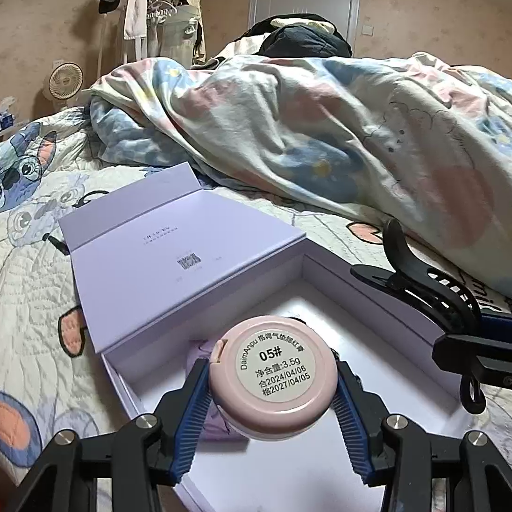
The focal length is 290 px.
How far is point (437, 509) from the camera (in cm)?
15.3
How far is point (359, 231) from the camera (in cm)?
39.4
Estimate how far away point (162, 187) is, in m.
0.39
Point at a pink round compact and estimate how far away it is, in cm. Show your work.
Location: (273, 371)
Edges: (209, 377), (337, 377)
Apparent size = 337 − 209 = 128 px
Actual size ≈ 4.6 cm
Depth = focal length × actual size ÷ apparent size = 290 × 4.6 ÷ 128 = 10.4 cm
